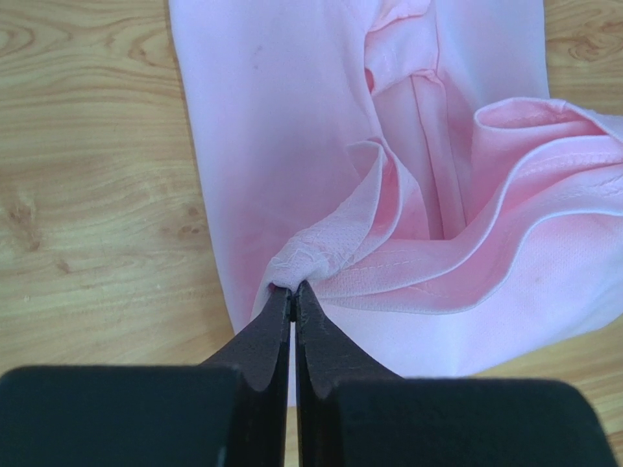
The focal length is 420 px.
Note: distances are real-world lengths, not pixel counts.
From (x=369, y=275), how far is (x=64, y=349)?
18.9 cm

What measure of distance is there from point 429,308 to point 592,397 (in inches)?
9.68

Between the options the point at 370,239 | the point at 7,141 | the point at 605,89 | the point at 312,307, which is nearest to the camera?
the point at 312,307

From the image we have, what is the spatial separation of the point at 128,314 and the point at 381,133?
185 mm

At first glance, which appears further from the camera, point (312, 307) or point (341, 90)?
point (341, 90)

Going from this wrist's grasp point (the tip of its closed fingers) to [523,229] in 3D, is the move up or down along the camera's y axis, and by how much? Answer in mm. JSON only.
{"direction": "up", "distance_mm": 22}

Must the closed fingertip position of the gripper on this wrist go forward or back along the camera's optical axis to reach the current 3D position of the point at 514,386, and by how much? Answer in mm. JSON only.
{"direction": "back", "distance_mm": 116}

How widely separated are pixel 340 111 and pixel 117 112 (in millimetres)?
128

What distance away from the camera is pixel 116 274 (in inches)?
9.39

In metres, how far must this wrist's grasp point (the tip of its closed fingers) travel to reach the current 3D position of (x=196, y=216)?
0.119

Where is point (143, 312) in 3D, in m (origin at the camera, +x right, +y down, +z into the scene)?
(-0.099, 0.047, 0.244)

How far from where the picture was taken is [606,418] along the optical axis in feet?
1.087

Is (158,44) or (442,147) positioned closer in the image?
(158,44)

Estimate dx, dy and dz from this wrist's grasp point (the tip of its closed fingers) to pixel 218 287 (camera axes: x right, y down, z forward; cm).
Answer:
(-5.0, 1.2, 10.4)

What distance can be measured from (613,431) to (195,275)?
34.3 centimetres

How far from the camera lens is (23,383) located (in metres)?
0.031

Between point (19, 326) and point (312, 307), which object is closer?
point (312, 307)

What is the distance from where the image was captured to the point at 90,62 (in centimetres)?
22.5

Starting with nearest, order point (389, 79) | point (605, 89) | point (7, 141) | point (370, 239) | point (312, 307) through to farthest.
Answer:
point (312, 307)
point (370, 239)
point (7, 141)
point (389, 79)
point (605, 89)

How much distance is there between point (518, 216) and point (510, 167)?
0.094ft

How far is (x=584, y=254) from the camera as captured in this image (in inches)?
8.12

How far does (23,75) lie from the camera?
0.716ft

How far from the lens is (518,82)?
279 millimetres

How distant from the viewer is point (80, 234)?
0.232 m

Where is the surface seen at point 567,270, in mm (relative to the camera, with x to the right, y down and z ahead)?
(128, 18, 214)

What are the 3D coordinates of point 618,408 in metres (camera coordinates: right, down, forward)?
(0.239, 0.137, 0.333)

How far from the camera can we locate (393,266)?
15.9 centimetres
